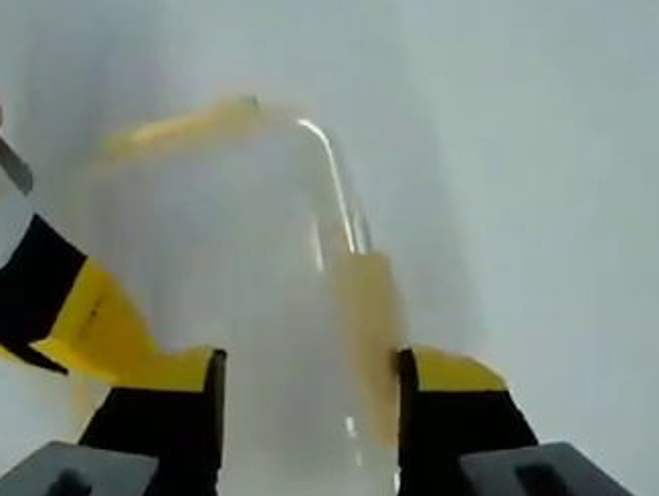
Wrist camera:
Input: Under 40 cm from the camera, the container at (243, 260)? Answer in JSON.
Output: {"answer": true}
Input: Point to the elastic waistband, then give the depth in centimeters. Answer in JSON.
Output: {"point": null, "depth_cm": null}
